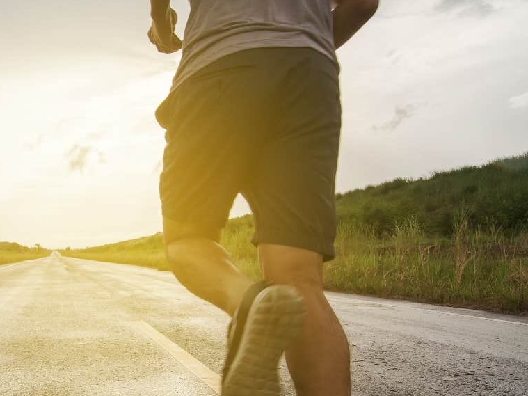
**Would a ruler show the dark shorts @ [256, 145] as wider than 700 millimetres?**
No.

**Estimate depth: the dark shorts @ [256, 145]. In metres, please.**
1.406

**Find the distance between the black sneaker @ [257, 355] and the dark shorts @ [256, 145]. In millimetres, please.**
432

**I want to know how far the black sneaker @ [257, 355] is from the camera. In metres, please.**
1.245

